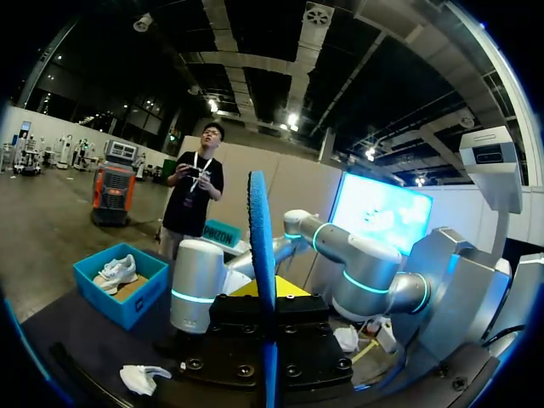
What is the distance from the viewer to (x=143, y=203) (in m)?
4.242

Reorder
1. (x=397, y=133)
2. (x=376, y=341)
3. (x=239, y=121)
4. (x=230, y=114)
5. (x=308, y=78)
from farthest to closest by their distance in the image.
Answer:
1. (x=239, y=121)
2. (x=230, y=114)
3. (x=397, y=133)
4. (x=308, y=78)
5. (x=376, y=341)

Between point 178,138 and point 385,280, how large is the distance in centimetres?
788.3

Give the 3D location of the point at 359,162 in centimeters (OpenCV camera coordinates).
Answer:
(344.8, -175.7, 618.3)

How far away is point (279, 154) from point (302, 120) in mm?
4170

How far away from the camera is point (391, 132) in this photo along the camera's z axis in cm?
403.6

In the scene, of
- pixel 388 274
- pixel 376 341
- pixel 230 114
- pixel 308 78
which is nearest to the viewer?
pixel 388 274

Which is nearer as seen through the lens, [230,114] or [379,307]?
[379,307]

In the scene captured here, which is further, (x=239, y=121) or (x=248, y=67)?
(x=239, y=121)

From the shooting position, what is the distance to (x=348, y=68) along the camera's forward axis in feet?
9.039

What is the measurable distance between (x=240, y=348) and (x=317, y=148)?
7208mm

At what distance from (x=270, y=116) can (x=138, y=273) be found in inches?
255.41

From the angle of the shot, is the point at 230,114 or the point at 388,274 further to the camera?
the point at 230,114

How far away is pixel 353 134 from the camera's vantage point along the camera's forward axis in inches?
202.13

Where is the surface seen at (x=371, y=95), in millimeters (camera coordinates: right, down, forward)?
(2456, -2735, 3216)

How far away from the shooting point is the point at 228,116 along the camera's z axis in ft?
21.302

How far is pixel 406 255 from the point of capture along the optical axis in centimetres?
140.3

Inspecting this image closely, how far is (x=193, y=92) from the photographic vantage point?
5161 mm

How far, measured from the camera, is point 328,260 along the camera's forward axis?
216.2 centimetres

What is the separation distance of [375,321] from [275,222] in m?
1.933

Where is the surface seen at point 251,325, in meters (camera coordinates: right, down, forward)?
(-0.009, 0.054, 0.070)

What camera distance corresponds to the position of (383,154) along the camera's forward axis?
5.165 meters

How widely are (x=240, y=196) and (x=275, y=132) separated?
525.8cm
